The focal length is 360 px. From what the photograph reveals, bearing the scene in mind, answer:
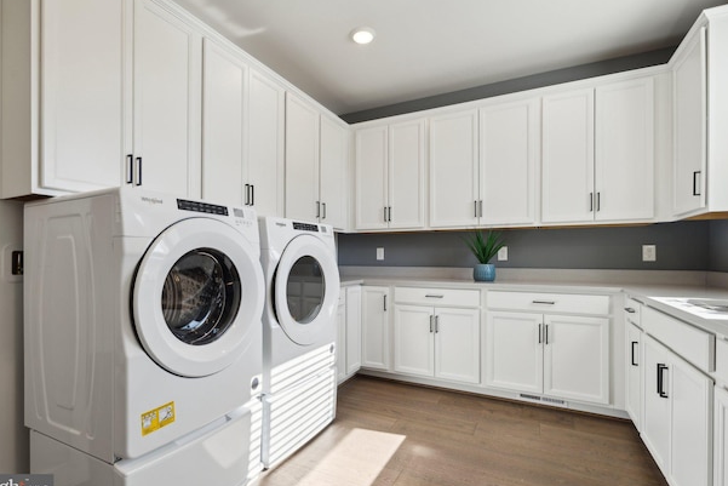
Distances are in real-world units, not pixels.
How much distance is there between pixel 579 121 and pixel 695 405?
76.9 inches

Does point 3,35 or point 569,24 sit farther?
point 569,24

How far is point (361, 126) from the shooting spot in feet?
11.0

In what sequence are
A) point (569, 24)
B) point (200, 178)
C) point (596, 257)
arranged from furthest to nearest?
point (596, 257) > point (569, 24) > point (200, 178)

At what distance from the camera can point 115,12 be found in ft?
5.10

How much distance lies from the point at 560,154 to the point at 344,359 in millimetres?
2225

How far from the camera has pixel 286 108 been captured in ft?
8.53

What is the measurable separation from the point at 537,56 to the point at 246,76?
2108 millimetres

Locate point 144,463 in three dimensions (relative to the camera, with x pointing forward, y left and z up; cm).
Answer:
(122, 74, -75)

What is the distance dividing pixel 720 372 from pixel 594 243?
1833 mm

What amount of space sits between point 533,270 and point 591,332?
0.70 m

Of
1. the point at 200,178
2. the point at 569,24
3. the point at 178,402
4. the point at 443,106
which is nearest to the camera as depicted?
the point at 178,402

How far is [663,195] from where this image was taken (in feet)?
7.88

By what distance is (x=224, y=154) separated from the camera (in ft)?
6.88

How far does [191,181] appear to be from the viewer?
1.91 m

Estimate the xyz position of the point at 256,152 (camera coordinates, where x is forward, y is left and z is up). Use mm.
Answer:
(2335, 696, 585)

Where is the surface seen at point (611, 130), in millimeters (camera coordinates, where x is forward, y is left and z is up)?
(2535, -1694, 773)

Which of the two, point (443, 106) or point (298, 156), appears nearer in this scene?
point (298, 156)

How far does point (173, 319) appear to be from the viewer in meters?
1.42

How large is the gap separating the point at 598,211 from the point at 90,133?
2966mm

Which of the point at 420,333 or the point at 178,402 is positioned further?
the point at 420,333

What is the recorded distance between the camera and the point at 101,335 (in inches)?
47.9

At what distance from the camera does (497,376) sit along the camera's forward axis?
2675mm
